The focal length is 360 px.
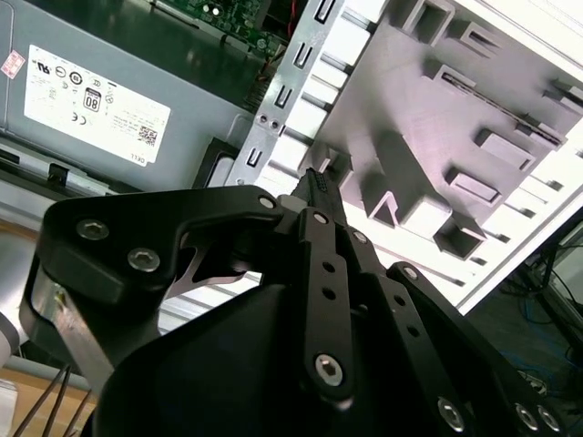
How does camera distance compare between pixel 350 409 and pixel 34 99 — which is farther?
pixel 34 99

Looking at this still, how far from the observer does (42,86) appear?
7.83 inches

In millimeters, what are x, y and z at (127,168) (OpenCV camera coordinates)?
(-101, -30, 223)

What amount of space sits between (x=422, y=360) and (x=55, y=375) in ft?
2.32

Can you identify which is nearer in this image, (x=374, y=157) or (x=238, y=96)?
(x=238, y=96)

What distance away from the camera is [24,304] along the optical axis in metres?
0.08

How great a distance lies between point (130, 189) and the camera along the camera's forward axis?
0.23m

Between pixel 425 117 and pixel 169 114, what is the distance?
0.25 meters

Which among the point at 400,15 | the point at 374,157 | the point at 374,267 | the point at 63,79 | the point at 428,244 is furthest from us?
the point at 428,244

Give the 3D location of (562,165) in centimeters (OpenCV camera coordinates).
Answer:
(28.8, -5.4, 37.7)

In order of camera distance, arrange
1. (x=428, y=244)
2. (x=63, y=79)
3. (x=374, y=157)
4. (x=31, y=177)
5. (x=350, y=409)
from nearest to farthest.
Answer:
1. (x=350, y=409)
2. (x=63, y=79)
3. (x=31, y=177)
4. (x=374, y=157)
5. (x=428, y=244)

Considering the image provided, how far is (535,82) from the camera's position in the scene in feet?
1.08

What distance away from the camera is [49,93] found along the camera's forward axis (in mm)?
201

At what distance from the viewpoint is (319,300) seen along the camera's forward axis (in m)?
0.08

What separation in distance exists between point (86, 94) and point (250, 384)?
0.20m

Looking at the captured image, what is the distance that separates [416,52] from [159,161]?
0.24 m

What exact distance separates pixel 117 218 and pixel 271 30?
0.467 feet

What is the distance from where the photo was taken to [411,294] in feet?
0.37

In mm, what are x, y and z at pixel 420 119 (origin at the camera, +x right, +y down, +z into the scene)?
(127, -95, 352)

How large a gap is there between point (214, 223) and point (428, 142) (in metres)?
0.32

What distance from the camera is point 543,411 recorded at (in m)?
0.08

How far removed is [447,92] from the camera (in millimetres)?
337

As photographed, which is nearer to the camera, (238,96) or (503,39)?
(238,96)
